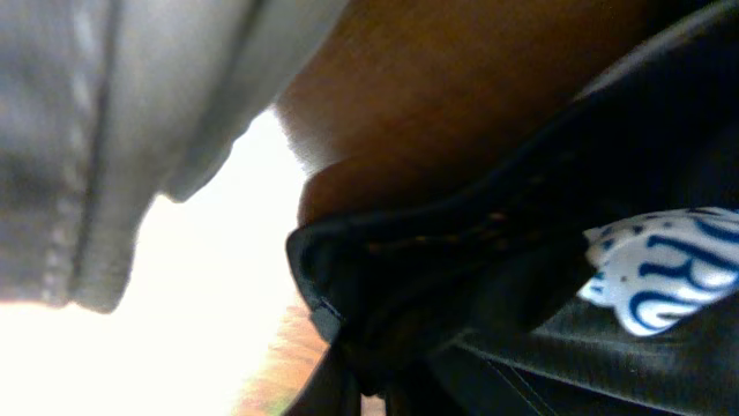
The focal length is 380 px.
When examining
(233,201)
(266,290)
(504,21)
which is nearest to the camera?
(504,21)

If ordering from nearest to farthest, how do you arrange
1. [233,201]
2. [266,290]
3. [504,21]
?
[504,21], [233,201], [266,290]

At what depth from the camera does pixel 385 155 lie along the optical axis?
0.258 ft

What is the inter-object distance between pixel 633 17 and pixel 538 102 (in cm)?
1.9

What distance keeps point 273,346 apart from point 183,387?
0.162 feet

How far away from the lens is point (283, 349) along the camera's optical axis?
12.6 cm

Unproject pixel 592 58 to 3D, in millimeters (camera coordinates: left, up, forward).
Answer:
(-39, 27, 66)

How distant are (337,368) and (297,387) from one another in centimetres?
8.6

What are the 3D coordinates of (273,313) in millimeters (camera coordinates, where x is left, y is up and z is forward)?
(30, -32, 113)

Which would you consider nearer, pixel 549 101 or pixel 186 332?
pixel 549 101

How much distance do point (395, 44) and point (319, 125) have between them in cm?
2.1

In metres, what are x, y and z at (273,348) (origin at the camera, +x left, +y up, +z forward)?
(0.034, -0.047, 0.125)

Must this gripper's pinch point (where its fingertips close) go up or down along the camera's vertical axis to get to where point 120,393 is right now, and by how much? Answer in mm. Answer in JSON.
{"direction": "down", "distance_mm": 39}

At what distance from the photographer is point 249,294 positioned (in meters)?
0.107

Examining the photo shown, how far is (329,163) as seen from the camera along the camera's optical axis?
0.080 meters

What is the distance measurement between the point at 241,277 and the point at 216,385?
0.066 meters

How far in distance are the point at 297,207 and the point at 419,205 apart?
0.028 m

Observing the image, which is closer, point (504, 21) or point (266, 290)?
point (504, 21)

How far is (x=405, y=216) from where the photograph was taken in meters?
0.086

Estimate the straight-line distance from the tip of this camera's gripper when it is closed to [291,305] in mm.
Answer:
28

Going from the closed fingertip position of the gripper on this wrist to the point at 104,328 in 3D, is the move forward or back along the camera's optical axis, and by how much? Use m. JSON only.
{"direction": "forward", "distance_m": 0.023}

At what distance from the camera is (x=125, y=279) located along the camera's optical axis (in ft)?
0.329

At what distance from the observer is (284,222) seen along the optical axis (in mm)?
90

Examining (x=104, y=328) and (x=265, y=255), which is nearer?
(x=265, y=255)

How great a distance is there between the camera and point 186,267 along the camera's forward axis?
100 mm

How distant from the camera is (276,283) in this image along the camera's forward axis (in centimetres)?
10.5

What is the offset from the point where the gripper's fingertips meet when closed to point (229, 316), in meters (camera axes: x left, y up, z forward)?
(0.043, 0.001, 0.019)
